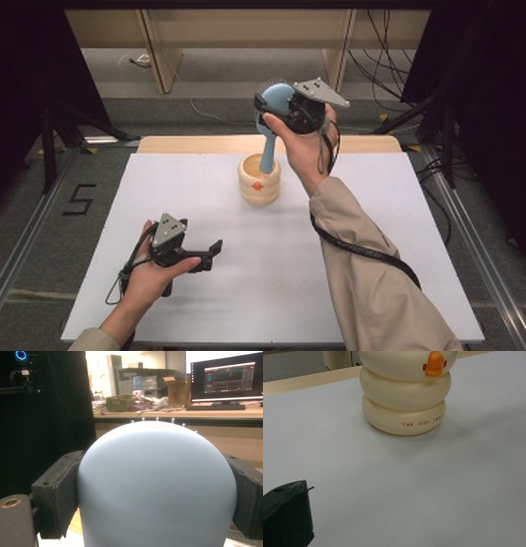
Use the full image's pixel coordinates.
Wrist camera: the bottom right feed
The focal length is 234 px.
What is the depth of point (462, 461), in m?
0.252
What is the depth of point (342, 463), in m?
0.237
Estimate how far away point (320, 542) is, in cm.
17.5
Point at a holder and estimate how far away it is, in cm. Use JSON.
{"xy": [406, 391], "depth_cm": 23.3}
